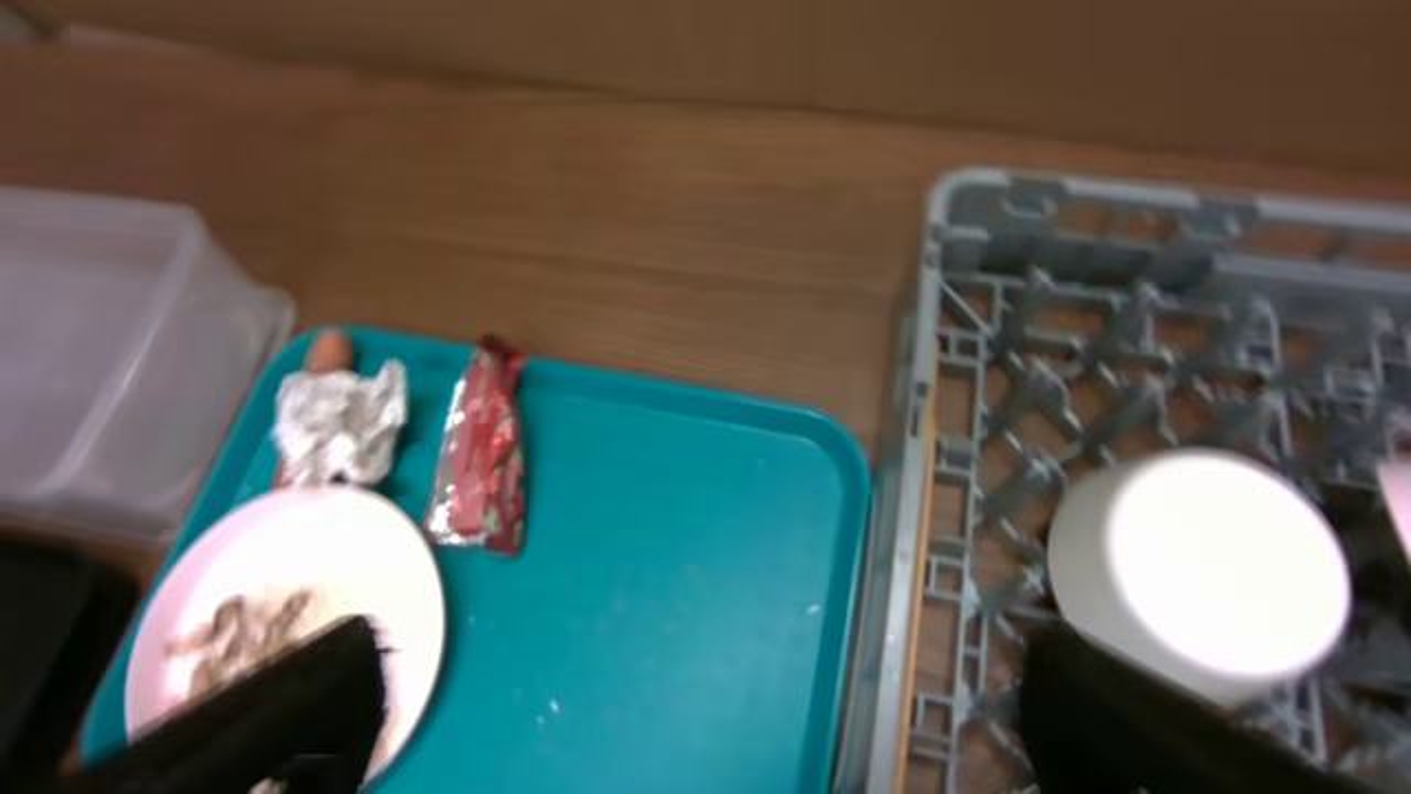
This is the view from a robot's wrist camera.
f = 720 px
**Which side border of the image, left or right, has less space between it and the red wrapper?**
left

**Which way must the camera pan, right or left, for the red wrapper to leave the frame without ever passing the middle?**
right

